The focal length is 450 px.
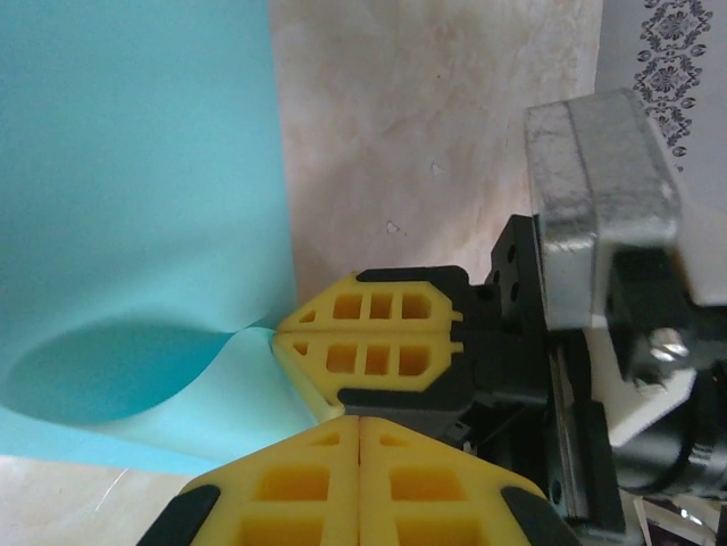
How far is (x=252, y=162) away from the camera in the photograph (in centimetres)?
14.2

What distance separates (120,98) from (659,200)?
0.387ft

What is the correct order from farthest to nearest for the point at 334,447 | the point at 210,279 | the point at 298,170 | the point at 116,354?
the point at 298,170 → the point at 210,279 → the point at 116,354 → the point at 334,447

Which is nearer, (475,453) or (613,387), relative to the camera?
(613,387)

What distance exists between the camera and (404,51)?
0.20 metres

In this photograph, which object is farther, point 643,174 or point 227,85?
point 227,85

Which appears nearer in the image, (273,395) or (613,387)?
(613,387)

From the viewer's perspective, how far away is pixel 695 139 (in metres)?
0.56

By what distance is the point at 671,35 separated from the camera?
21.27 inches

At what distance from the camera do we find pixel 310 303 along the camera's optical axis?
0.16 meters

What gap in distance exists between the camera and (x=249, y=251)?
0.484ft

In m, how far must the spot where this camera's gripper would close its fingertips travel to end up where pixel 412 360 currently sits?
0.05

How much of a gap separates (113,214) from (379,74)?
5.01 inches

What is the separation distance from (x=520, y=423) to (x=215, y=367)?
0.313 ft

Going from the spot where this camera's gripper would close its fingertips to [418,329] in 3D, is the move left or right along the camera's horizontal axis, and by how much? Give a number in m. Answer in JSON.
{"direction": "right", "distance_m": 0.019}

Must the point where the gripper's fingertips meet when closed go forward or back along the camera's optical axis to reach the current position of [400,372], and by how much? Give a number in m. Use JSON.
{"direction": "forward", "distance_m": 0.047}

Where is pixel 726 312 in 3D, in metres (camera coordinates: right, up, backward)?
(0.068, -0.006, -0.081)

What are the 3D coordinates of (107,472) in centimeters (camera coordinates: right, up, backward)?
(-6.7, -5.3, -11.9)

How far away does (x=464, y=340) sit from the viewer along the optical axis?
13.6 cm

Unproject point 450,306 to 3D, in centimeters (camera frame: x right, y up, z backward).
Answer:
(3.1, -1.0, -14.5)

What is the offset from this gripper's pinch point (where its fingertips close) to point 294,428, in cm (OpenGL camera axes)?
(-2.2, -1.9, -6.2)

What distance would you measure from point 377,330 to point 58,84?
106mm

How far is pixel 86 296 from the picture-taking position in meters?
0.11

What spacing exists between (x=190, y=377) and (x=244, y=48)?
0.10 metres

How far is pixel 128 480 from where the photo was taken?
12.5 centimetres

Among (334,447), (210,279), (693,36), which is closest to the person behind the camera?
(334,447)
